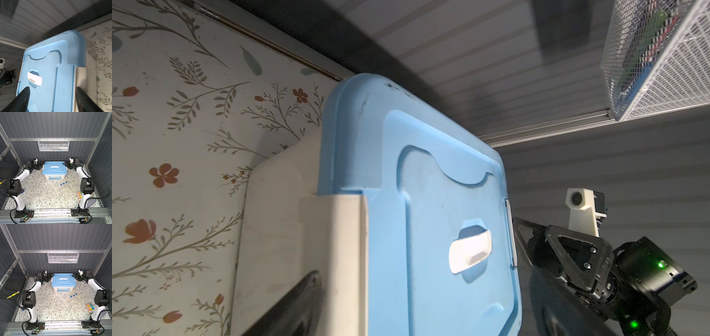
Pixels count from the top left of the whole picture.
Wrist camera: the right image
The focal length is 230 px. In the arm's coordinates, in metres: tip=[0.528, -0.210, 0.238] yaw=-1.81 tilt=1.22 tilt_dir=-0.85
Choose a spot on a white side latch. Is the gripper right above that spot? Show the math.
White side latch: at (333, 267)
Spot straight below the gripper: (361, 281)
Error right in the picture ≈ -0.014 m
Error up in the picture ≈ 0.007 m
Picture right, in the arm's axes = (cos(yaw), sin(yaw)) = (cos(-1.81), sin(-1.81)) = (-0.237, -0.972)
Picture up, in the arm's axes = (-sin(yaw), cos(yaw)) = (0.972, -0.237)
Move = error right * picture right + error up * picture up = -0.014 * (-0.237, -0.972) + 0.007 * (0.972, -0.237) = (0.010, 0.012) m
New position = tip + move = (0.528, -0.210) + (0.010, 0.012) = (0.538, -0.198) m
Distance to move = sqrt(0.010^2 + 0.012^2) = 0.016 m
Lined up (within 0.02 m)? 0.016 < 0.02, so yes
